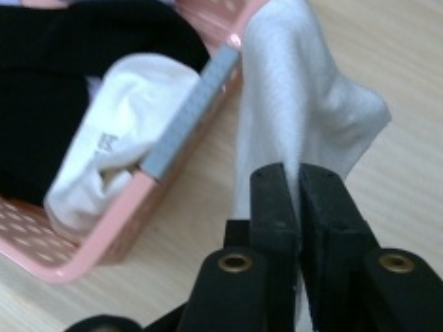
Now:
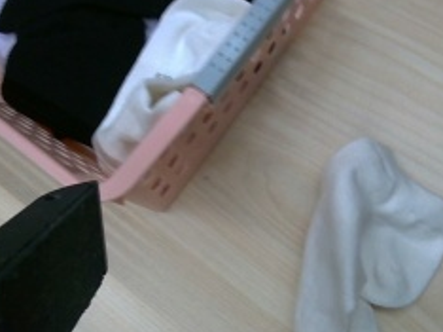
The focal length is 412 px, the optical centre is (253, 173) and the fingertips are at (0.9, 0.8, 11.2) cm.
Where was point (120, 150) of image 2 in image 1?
[75, 220]
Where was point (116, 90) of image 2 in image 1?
[64, 152]
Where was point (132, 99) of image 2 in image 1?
[84, 179]
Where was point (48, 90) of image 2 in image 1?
out of view
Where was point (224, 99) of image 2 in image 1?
[170, 171]
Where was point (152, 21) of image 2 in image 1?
[95, 80]
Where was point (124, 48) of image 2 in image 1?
[68, 108]
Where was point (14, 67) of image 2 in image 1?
out of view
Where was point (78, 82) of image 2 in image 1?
[25, 146]
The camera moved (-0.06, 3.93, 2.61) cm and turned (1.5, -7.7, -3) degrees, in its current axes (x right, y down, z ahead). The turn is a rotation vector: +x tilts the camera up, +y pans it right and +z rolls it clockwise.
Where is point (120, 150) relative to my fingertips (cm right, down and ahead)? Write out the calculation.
Same point in image 1: (75, 220)
Lens distortion: small
With the camera's turn undone = (75, 220) rotated by (-1.5, 7.7, 3) degrees = (135, 221)
Shift in y = 221 - 150 = 71 px
Pixels from centre = 221 - 173 = 48 px
Depth = (focal length × move down - pixels from centre × move ahead) / shift = (412 × 3.93 - 48 × 2.61) / 71 = (1619.16 - 125.28) / 71 = 1493.88 / 71 = 21.0 cm
Right of the camera = (x - centre x) × depth / focal length = (120 - 253) × 21.0 / 412 = -6.8 cm
Down from the camera = (y - centre y) × depth / focal length = (150 - 173) × 21.0 / 412 = -1.2 cm
From the fingertips = (right, down, depth) - fingertips = (-6.8, -1.2, 21.0) - (0.9, 0.8, 11.2) = (-7.7, -2.0, 9.8) cm
Between the fingers? no
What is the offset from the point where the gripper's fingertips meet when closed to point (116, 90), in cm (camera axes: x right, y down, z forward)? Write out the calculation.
Same point in image 1: (64, 152)
Lens distortion: small
With the camera's turn undone = (64, 152) rotated by (-1.5, 7.7, 3) degrees = (129, 156)
Shift in y = 156 - 90 = 66 px
Pixels from centre = 156 - 173 = -17 px
Depth = (focal length × move down - pixels from centre × move ahead) / shift = (412 × 3.93 - (-17) × 2.61) / 66 = (1619.16 - (-44.37)) / 66 = 1663.53 / 66 = 25.2 cm
Right of the camera = (x - centre x) × depth / focal length = (116 - 253) × 25.2 / 412 = -8.4 cm
Down from the camera = (y - centre y) × depth / focal length = (90 - 173) × 25.2 / 412 = -5.1 cm
From the fingertips = (right, down, depth) - fingertips = (-8.4, -5.1, 25.2) - (0.9, 0.8, 11.2) = (-9.3, -5.9, 14.0) cm
Between the fingers? no
